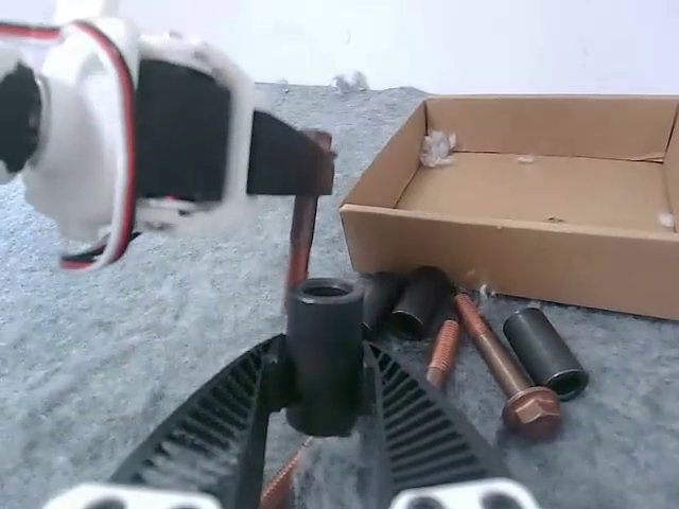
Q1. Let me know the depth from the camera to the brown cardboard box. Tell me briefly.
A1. Approximately 19.0 cm.

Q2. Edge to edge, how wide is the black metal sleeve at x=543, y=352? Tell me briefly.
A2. 1.9 cm, roughly.

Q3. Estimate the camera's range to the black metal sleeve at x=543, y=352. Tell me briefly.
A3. Approximately 18.2 cm.

